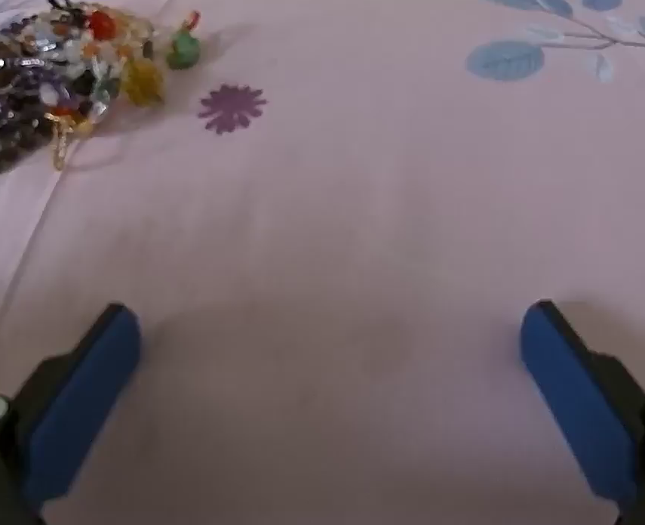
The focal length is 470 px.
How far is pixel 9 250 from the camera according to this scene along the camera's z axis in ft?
0.436

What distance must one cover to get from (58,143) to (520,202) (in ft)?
0.555

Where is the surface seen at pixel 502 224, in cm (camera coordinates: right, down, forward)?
(5.4, -1.0, 13.1)

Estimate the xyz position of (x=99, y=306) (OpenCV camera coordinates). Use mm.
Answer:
(-64, 14, 123)

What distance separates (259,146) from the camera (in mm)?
151

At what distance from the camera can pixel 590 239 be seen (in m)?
0.127

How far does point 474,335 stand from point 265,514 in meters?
0.068

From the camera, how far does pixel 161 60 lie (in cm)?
17.9

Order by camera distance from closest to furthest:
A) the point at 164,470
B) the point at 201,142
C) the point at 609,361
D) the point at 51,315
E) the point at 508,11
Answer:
the point at 609,361 → the point at 164,470 → the point at 51,315 → the point at 201,142 → the point at 508,11

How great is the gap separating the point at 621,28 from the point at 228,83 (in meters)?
0.209

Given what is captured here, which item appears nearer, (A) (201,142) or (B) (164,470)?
(B) (164,470)

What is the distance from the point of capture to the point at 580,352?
8.5 centimetres

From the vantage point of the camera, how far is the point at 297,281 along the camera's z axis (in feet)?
0.413

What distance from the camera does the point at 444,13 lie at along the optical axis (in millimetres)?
191

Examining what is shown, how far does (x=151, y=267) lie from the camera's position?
129 mm

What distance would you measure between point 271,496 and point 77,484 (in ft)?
0.166

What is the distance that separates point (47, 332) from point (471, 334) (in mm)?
118

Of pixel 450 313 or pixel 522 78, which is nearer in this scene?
pixel 450 313

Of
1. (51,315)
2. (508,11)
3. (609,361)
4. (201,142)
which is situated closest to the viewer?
(609,361)

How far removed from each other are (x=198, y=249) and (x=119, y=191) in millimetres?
39

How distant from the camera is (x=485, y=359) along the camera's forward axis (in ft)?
0.369

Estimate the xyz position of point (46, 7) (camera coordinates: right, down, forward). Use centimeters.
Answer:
(-17.9, -15.3, 22.3)

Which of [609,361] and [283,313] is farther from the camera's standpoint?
[283,313]
